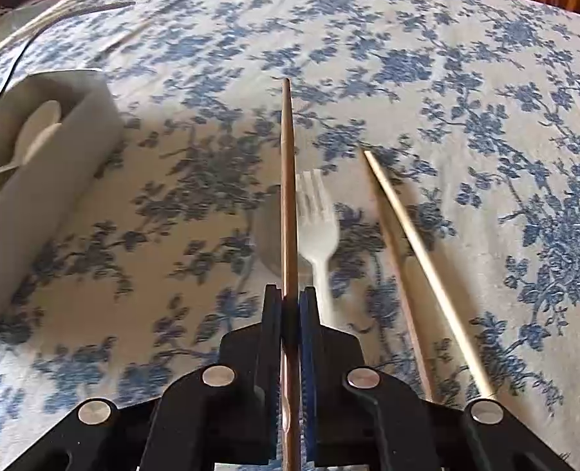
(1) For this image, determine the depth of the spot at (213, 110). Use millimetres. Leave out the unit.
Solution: 301
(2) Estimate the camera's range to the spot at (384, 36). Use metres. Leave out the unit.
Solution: 0.359
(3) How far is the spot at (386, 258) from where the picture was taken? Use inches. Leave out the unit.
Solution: 8.1
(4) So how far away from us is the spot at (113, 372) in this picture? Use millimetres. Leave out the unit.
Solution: 179
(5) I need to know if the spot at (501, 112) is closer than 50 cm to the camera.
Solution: yep
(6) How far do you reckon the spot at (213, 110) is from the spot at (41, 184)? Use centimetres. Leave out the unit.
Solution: 14.6
